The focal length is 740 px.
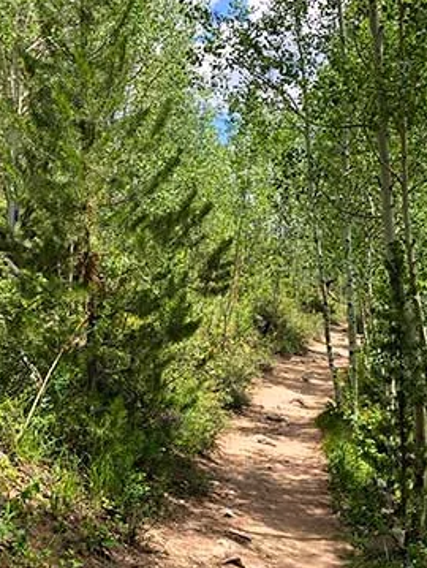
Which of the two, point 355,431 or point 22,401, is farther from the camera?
point 355,431

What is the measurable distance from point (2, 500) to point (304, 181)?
369 inches

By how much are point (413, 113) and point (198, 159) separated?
10758mm

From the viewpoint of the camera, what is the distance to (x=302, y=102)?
13.4 m

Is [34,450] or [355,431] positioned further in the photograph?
[355,431]

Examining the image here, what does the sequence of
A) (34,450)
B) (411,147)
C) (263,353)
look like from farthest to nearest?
(263,353) > (411,147) > (34,450)

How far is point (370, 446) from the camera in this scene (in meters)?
10.8

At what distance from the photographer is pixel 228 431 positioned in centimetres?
1450

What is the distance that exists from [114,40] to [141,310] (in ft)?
9.37

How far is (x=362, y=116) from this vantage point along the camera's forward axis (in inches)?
400

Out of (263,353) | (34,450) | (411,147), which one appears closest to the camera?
(34,450)

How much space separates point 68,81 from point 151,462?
4.70m

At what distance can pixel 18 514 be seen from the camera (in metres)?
6.47

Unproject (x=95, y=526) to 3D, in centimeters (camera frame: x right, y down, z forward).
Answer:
(-110, 228, 709)

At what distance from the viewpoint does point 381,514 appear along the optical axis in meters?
9.54

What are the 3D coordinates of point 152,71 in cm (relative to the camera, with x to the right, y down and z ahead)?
(-135, -473, 1667)

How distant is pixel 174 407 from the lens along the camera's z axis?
31.7 ft

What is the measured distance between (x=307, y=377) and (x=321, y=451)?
410 inches

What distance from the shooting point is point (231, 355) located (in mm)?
17608

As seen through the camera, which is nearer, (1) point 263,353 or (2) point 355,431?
(2) point 355,431

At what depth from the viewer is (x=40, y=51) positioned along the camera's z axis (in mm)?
10275

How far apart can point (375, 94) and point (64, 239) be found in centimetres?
434

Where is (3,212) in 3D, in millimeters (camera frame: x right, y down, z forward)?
(-5277, -1801, 19112)
